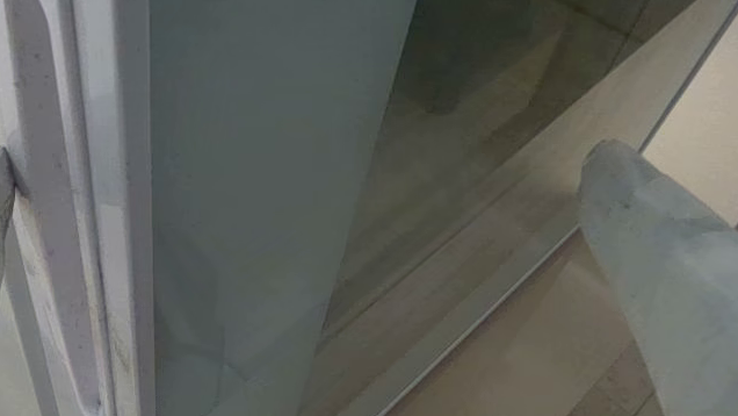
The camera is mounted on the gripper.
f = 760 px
| the spot at x=490, y=385 z-depth | 16.8 in |
| depth to the spot at x=687, y=98 | 25.0 in |
| the spot at x=67, y=392 depth estimate | 7.2 in |
| the spot at x=67, y=392 to the spot at x=490, y=385 dist | 11.2 in |
| the spot at x=454, y=350 z-depth | 17.1 in |
| the spot at x=528, y=380 distance to camera | 17.1 in |
